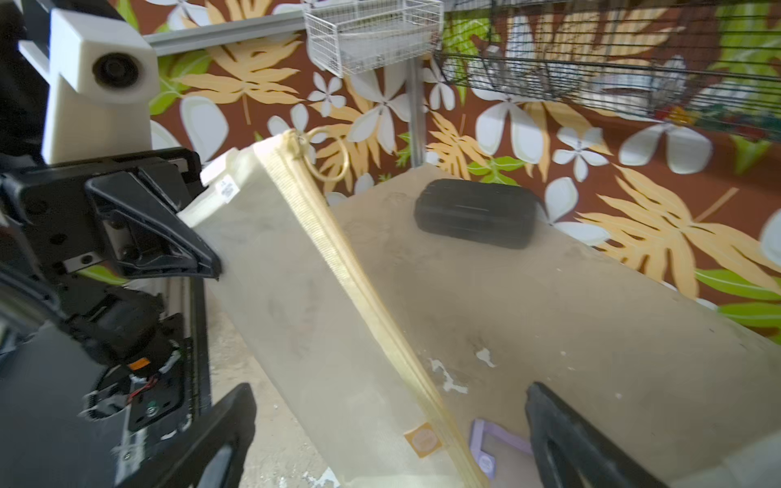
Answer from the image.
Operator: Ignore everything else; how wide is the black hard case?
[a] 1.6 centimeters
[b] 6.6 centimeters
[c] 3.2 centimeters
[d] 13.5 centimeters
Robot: d
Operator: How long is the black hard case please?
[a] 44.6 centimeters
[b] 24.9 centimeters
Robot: b
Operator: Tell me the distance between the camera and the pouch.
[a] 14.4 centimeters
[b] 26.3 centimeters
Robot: a
